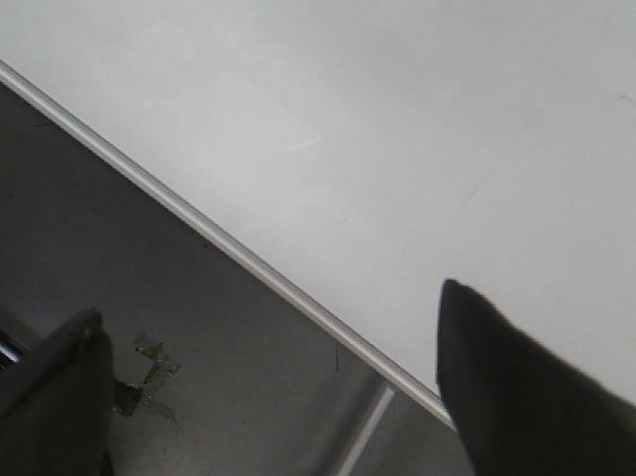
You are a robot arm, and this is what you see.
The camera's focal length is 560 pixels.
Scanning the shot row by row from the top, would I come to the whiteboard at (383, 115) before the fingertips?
Yes.
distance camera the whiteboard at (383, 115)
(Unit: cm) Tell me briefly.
Around 34.1 centimetres.
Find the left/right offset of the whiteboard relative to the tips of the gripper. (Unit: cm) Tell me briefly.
Looks like 6.5 centimetres to the right.
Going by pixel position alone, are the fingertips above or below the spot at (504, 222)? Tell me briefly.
The fingertips appear below the spot at (504, 222) in the image.
